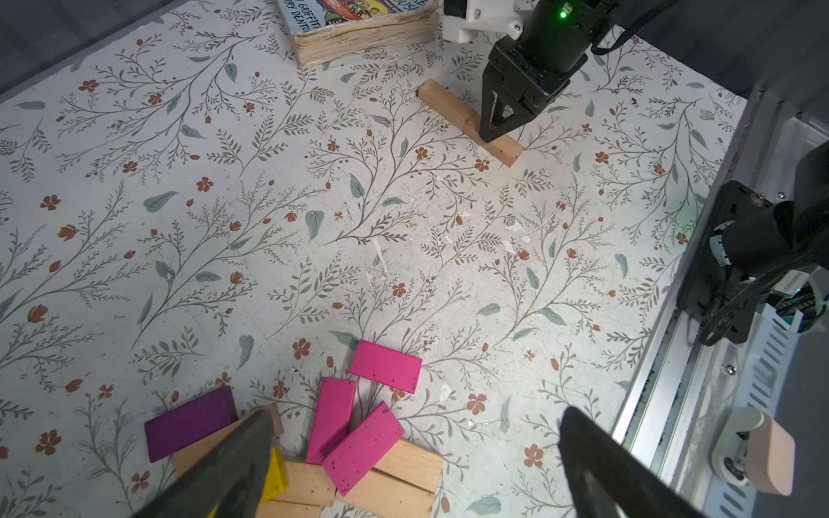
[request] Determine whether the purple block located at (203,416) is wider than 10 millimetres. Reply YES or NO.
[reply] YES
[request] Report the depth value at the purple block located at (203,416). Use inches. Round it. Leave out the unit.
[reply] 9
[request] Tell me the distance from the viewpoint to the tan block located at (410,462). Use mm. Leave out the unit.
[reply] 234
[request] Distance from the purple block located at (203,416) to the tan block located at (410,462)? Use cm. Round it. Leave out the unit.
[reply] 17
